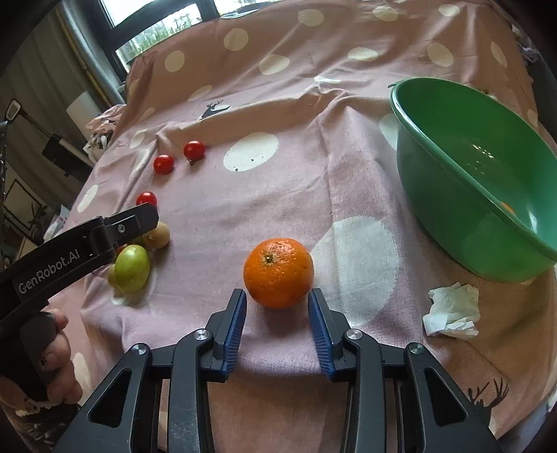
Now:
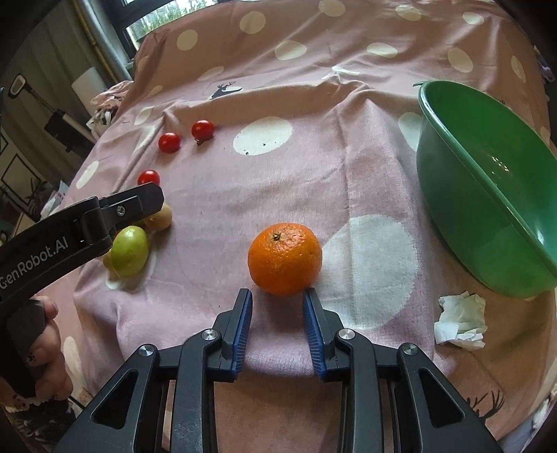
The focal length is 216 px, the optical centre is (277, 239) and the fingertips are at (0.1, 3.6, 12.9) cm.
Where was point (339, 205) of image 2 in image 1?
[324, 211]
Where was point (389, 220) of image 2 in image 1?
[370, 220]
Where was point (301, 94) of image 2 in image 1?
[284, 108]
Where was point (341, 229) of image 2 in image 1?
[326, 233]
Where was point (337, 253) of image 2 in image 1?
[324, 257]
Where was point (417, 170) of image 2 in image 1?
[398, 169]
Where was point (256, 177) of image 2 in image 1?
[245, 191]
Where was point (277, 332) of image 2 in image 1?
[270, 335]
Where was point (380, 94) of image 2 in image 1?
[359, 99]
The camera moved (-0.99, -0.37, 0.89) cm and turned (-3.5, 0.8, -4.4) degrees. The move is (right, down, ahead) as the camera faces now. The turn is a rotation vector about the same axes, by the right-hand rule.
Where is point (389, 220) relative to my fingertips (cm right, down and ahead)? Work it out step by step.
Same point in image 1: (370, 220)
Lens distortion: too large to triangulate
Depth: about 11.6 cm
Right of the camera: about 6.7 cm
Down from the camera: about -1.1 cm
Offset = (right, down, depth) - fingertips = (6.7, -1.1, 11.6) - (0.1, 3.6, 12.9) = (6.6, -4.7, -1.3) cm
Would closing now pinch that exact spot? no
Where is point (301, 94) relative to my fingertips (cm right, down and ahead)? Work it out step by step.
Same point in image 1: (284, 108)
Lens distortion: too large to triangulate
Depth: about 21.4 cm
Right of the camera: about 2.8 cm
Down from the camera: about -17.3 cm
Offset = (right, down, depth) - fingertips = (2.8, -17.3, 21.4) - (0.1, 3.6, 12.9) = (2.7, -20.9, 8.5) cm
Would closing now pinch that exact spot? no
